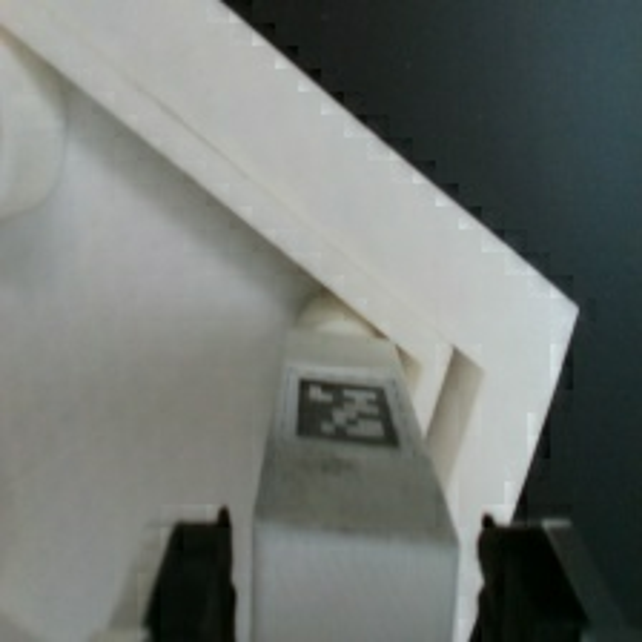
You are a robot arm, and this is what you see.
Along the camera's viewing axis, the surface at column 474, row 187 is 15 centimeters out.
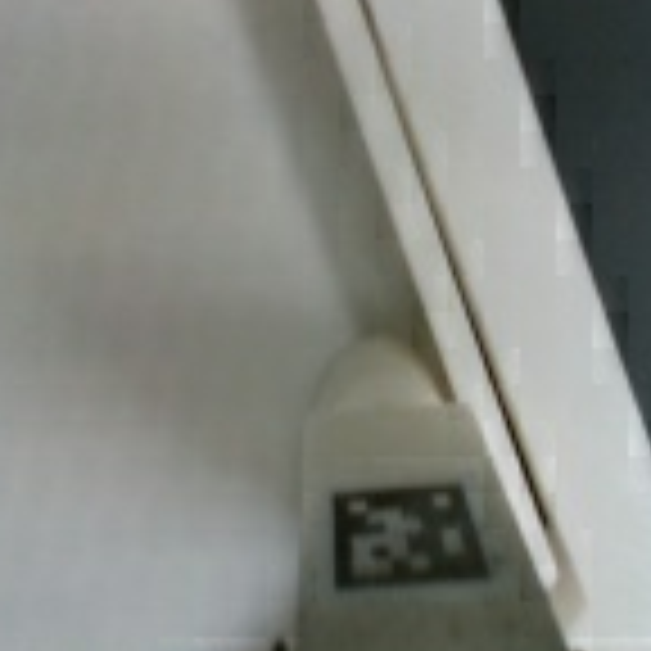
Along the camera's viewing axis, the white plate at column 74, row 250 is 17 centimeters out.
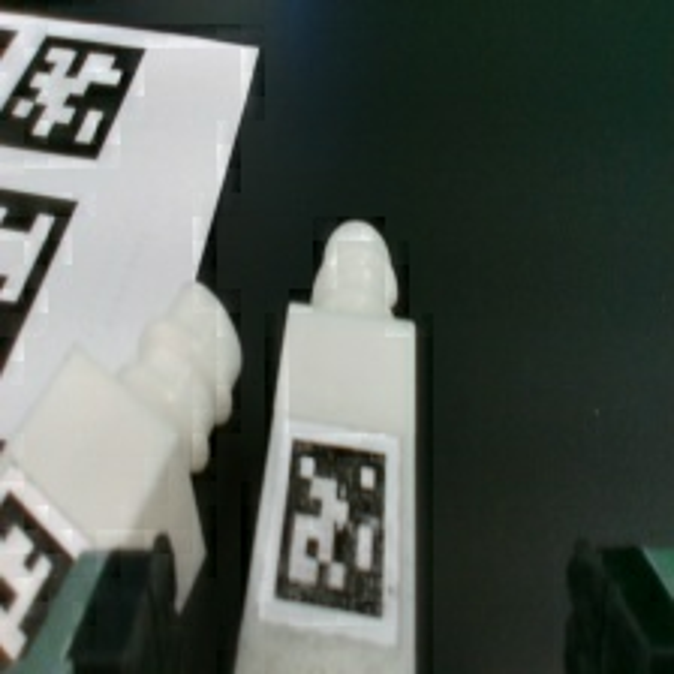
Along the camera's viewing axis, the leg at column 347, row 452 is 10 centimeters out.
